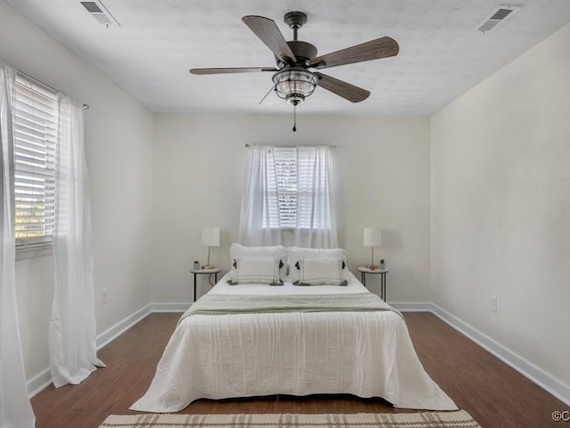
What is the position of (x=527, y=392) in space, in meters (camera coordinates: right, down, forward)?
(1.76, 1.29, 2.34)

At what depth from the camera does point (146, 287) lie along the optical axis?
169 inches

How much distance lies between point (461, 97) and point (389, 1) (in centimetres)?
205

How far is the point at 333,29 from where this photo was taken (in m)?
2.34

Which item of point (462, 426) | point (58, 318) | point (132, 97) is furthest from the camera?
point (132, 97)

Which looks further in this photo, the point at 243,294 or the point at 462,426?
the point at 243,294

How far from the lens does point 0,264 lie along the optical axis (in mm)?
1950

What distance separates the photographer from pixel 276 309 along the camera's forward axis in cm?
242

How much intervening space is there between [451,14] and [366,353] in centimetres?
234

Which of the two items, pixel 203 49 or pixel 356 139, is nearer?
pixel 203 49

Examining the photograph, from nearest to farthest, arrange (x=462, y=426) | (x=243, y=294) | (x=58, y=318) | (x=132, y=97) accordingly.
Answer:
(x=462, y=426)
(x=58, y=318)
(x=243, y=294)
(x=132, y=97)

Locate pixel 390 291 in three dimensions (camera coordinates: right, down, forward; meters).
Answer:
(1.41, 1.03, 4.37)

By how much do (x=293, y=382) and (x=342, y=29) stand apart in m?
2.50

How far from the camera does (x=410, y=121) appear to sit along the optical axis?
14.4 ft

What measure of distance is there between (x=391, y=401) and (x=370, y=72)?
2699 millimetres

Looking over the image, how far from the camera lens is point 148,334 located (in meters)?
3.59

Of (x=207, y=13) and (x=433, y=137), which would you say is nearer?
(x=207, y=13)

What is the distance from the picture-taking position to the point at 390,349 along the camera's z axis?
2.23 metres

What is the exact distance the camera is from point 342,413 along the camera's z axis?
212cm

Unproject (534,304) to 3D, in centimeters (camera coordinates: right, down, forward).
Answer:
(197, 71, 255)

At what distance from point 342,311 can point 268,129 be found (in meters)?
2.78

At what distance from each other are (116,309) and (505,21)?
4.24 m

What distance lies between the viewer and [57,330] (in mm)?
2471
